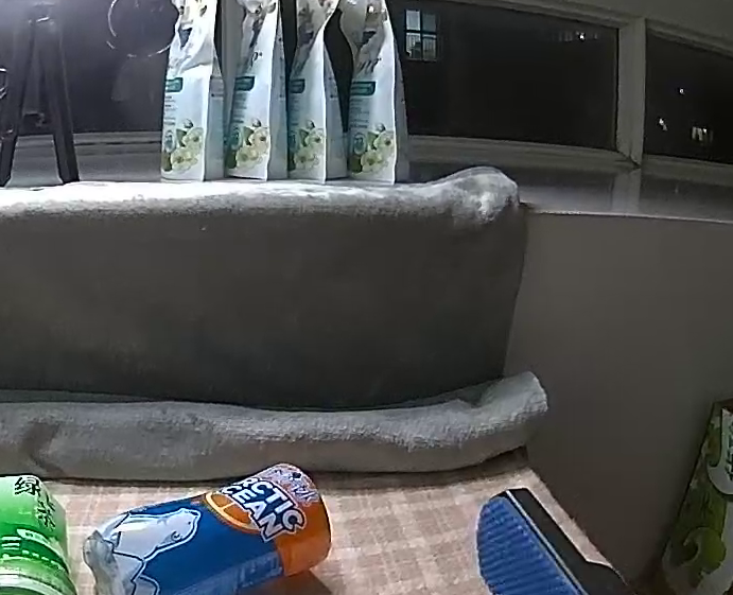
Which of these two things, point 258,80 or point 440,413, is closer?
point 440,413

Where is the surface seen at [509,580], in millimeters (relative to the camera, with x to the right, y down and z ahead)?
(28, 49, 107)

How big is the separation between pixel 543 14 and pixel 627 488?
1057 mm

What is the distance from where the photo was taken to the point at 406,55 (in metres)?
1.268

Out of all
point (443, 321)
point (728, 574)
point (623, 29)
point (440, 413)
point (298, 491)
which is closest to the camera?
point (298, 491)

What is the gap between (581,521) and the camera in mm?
643

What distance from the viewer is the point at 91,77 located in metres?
1.138

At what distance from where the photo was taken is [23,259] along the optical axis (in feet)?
1.412

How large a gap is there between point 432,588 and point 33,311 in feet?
1.123

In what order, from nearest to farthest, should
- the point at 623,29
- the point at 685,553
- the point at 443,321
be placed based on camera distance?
the point at 443,321 → the point at 685,553 → the point at 623,29

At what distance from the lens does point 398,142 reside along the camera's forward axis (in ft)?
2.124

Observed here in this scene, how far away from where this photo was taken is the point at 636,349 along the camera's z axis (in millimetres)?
596

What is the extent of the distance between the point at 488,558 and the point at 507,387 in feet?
1.343

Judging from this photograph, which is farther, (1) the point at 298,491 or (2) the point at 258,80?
(2) the point at 258,80

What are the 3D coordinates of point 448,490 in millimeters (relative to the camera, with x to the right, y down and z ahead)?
(64, 139, 464)

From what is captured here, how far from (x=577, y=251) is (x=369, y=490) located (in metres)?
0.267

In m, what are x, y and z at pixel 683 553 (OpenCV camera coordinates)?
(0.386, 0.284, 0.659)

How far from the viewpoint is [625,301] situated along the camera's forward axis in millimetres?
576

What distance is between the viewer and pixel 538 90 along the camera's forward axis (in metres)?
1.369

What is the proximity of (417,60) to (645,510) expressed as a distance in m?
0.956

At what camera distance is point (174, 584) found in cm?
28.6

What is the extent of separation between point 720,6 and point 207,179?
4.845ft

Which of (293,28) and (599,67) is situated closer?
(293,28)
